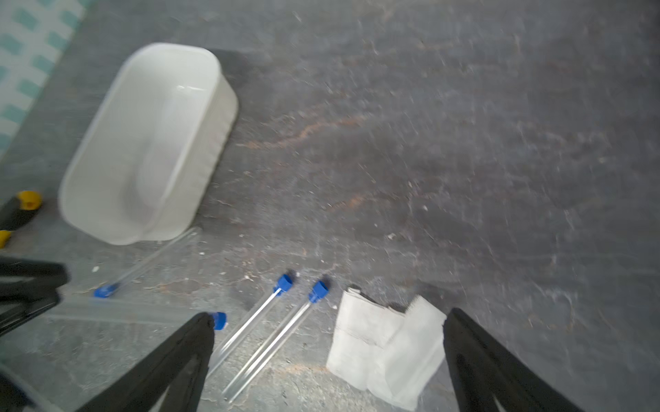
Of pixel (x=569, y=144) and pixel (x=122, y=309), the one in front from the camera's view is pixel (x=569, y=144).
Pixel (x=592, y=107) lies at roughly 25 centimetres from the camera.
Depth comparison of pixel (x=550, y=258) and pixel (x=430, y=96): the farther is pixel (x=430, y=96).
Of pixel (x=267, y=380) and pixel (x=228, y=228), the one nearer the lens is pixel (x=267, y=380).
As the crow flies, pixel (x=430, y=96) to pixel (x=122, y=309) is 48 centimetres.
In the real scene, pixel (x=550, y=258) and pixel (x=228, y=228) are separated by 36 centimetres, point to point.
